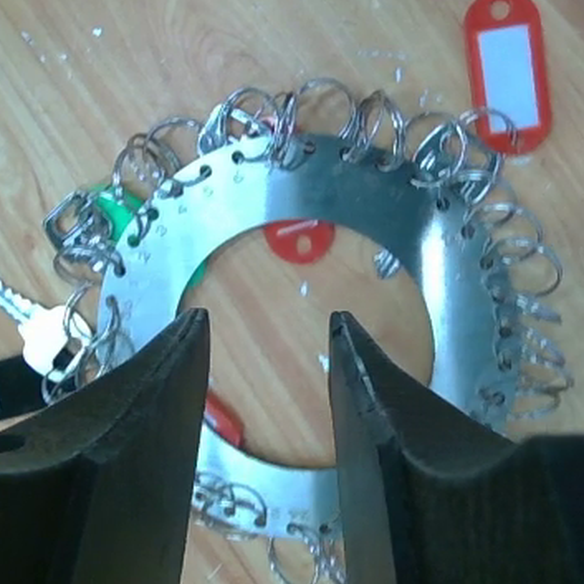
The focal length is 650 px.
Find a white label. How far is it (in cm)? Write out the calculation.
Location: (503, 47)
Endpoints: (502, 28), (513, 122)
Apparent size = √((513 - 502)² + (122 - 28)²) = 95 px
True size ≈ 2.8 cm
Depth = focal length · true size / apparent size = 650 · 2.8 / 95 = 19.2 cm
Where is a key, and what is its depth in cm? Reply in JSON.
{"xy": [40, 325], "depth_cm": 23.2}
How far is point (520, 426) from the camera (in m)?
0.21
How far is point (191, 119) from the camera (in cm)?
21.2
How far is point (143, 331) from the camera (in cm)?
22.2
